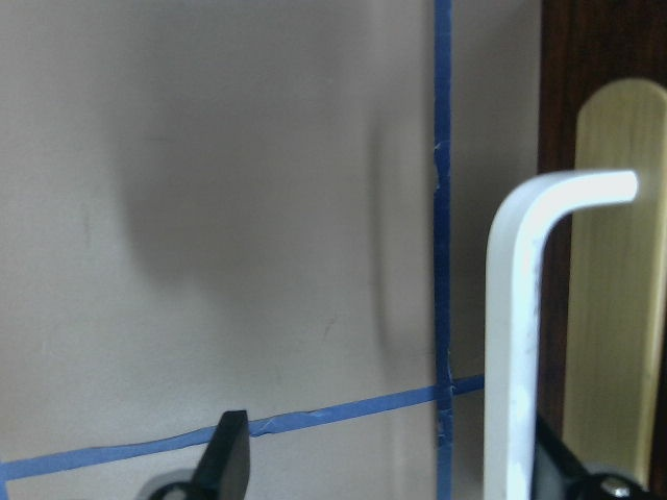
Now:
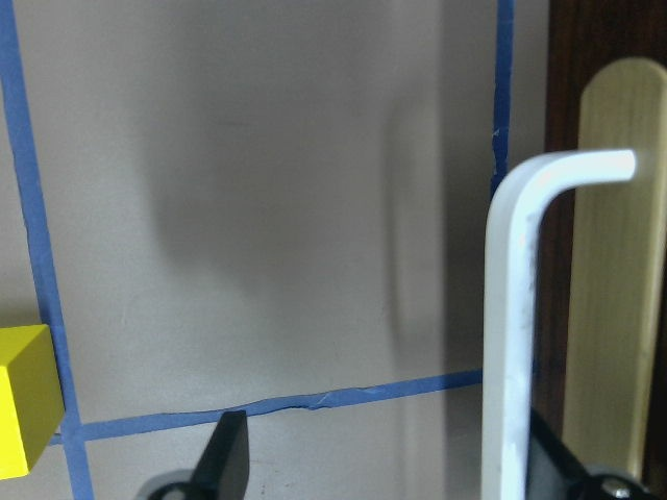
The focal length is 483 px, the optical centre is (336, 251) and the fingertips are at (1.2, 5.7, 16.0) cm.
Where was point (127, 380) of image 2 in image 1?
[51, 414]
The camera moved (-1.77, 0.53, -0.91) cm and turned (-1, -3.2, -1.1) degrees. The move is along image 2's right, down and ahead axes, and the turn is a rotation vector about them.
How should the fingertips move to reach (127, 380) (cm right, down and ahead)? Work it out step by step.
Same point in image 1: (51, 414)
Lens distortion: small
Without the rotation = (51, 414) rotated by (1, 3.2, 1.1) degrees = (85, 395)
Disparity in x = 85 − 127 = -42 px
Pixels from centre = 85 − 336 = -251 px
Depth = (focal length × move right − pixels from centre × move ahead) / disparity = (483 × (-1.77) − (-251) × (-0.91)) / (-42) = (-854.91 − 228.41) / (-42) = -1083.32 / (-42) = 25.8 cm
Right of the camera = (x − centre x) × depth / focal length = (127 − 336) × 25.8 / 483 = -11.2 cm
Down from the camera = (y − centre y) × depth / focal length = (380 − 251) × 25.8 / 483 = 6.9 cm
Offset = (right, down, depth) − fingertips = (-11.2, 6.9, 25.8) − (1.2, 5.7, 16.0) = (-12.4, 1.2, 9.8) cm
Between the fingers? no
